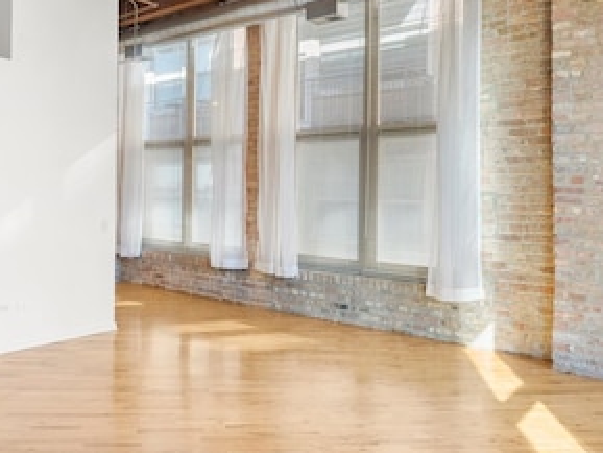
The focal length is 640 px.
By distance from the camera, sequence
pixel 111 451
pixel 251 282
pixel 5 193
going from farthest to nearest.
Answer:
1. pixel 251 282
2. pixel 5 193
3. pixel 111 451

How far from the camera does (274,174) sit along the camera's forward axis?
674 centimetres

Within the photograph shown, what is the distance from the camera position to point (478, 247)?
5573 mm

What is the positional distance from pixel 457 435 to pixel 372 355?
5.42 feet

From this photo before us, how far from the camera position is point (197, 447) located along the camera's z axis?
3267 mm

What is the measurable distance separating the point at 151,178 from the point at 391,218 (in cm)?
357

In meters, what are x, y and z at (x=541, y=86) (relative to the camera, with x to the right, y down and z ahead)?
(1.83, -1.10, 5.25)

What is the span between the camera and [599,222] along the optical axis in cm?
492

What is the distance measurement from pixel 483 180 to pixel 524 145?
0.43 metres

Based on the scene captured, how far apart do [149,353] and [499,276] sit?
293 centimetres

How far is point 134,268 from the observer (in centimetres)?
846

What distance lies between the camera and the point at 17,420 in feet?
11.4

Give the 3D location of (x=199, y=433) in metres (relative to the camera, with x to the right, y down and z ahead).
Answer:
(-0.57, 1.11, 3.47)

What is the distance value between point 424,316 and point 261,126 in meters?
2.52

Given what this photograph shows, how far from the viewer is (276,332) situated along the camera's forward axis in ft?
19.6

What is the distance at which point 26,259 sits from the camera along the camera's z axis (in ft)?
16.3

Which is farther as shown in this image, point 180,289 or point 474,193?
point 180,289

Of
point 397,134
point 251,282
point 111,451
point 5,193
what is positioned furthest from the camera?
point 251,282

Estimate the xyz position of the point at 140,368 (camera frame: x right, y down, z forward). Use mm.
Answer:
(-1185, 1034, 4600)

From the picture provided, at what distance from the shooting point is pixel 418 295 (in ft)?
19.8

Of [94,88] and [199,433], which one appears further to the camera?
[94,88]

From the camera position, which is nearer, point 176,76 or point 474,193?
point 474,193

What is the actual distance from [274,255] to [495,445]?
3523 mm
